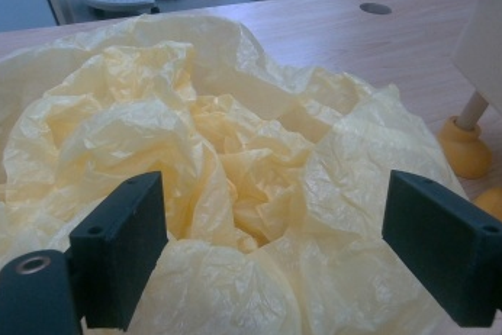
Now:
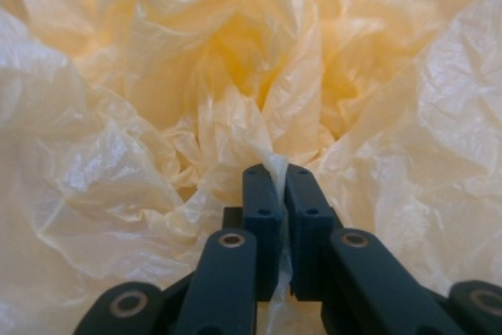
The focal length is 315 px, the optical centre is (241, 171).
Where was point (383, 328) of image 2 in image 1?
on the gripper
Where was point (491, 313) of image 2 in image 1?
on the gripper
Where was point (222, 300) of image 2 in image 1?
on the gripper
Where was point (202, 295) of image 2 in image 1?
on the gripper
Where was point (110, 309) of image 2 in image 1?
on the gripper
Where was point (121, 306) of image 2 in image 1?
on the gripper
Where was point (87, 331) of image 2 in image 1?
on the gripper
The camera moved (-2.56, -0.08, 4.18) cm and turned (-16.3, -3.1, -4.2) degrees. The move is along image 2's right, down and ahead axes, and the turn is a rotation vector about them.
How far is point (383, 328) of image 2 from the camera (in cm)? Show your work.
Match in image 1: it moves with the camera, so can't triangulate
Depth ≈ 5.0 cm
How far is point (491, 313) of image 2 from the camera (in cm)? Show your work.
Match in image 1: it moves with the camera, so can't triangulate
Depth ≈ 5.3 cm
